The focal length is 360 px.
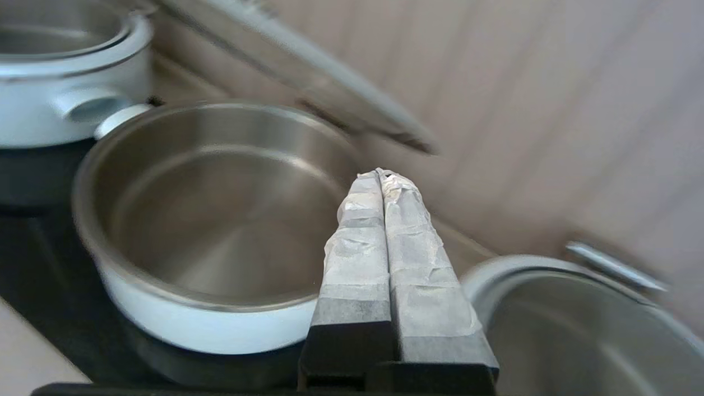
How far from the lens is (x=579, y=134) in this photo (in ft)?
1.322

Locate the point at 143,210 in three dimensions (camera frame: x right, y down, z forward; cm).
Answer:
(-25.3, 1.5, 43.5)

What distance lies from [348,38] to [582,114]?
12.16 inches

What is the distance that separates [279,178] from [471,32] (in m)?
0.317

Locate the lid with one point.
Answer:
(306, 64)

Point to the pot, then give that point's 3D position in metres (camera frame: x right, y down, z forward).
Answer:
[216, 221], at (-0.176, 0.031, 0.468)

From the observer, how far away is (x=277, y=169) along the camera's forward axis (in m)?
0.541

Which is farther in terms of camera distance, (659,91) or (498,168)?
(498,168)

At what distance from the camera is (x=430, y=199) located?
56.2 centimetres

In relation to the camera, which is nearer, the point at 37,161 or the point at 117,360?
the point at 117,360

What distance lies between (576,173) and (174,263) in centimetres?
48.7

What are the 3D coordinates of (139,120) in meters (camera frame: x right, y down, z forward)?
(-0.250, -0.091, 0.423)

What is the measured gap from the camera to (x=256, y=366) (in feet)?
1.221

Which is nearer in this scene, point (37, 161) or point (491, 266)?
point (491, 266)

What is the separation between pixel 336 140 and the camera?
516 millimetres

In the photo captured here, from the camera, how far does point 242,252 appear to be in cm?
45.0

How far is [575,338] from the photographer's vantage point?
428 mm

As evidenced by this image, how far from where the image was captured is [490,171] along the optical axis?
485mm

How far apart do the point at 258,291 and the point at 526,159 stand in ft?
1.199
